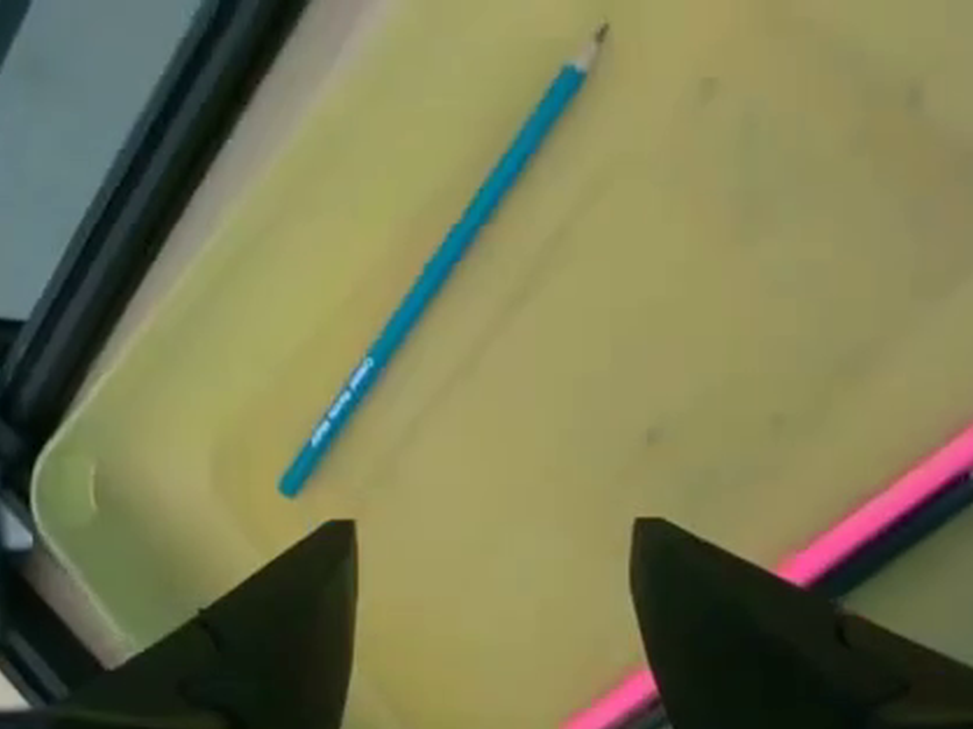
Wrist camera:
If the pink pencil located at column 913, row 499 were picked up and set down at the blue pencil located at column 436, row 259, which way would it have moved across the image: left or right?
left

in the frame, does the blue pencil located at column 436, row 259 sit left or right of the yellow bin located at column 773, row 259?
left

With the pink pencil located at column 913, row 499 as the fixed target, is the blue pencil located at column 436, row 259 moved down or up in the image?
down

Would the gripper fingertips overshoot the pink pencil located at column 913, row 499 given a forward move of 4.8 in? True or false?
true

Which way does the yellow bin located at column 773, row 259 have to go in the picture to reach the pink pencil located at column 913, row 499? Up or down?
down

